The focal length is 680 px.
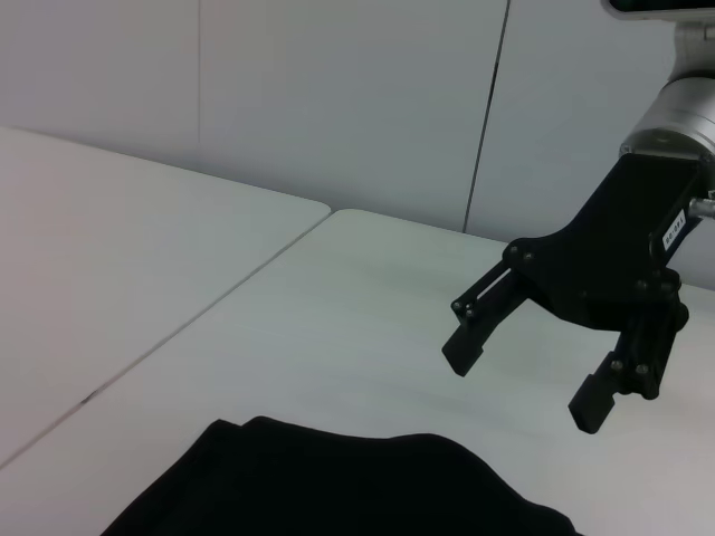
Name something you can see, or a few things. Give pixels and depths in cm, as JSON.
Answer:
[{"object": "black shirt", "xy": [324, 480], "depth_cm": 41.0}, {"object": "white table", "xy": [335, 302], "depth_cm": 63.7}]

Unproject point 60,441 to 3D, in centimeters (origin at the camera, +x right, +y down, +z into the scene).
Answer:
(-18.1, 10.7, 43.2)

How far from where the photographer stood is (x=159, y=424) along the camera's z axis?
1.496ft

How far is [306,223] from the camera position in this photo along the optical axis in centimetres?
80.4

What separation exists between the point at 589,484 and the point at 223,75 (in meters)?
0.657

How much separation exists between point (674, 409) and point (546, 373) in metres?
0.097

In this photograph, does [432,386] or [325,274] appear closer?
[432,386]

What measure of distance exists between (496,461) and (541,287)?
14.1 centimetres

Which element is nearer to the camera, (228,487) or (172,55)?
(228,487)

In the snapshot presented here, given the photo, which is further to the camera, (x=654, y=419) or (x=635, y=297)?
(x=654, y=419)

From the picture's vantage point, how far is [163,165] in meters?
0.935

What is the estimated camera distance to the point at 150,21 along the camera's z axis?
0.875 meters

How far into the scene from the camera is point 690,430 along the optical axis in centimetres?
51.3

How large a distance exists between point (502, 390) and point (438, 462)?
0.401ft

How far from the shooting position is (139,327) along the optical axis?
22.03 inches

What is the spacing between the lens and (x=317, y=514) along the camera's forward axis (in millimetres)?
387

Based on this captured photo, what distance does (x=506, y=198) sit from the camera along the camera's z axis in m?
0.812

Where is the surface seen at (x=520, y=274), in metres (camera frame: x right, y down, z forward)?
(0.099, 0.001, 0.396)
